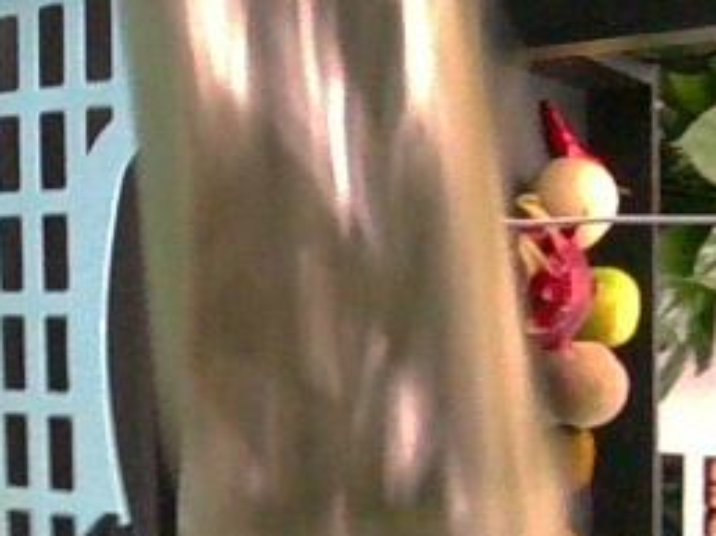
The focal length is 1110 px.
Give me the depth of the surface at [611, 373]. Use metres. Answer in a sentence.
In camera coordinates, the surface at [611, 373] has a depth of 1.122 m.
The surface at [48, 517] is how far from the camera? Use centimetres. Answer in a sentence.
From the viewpoint of this photo, the surface at [48, 517] is 29.5 cm away.
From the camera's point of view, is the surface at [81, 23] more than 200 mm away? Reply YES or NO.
YES.
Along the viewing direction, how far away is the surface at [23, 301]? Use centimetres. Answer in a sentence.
In camera coordinates, the surface at [23, 301] has a depth of 29.4 cm.
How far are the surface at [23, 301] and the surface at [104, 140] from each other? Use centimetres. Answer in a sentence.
distance from the surface at [23, 301] to the surface at [104, 140] is roughly 5.1 cm
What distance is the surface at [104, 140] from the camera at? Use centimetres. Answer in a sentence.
Relative to the camera, the surface at [104, 140] sits at a depth of 28.2 cm.
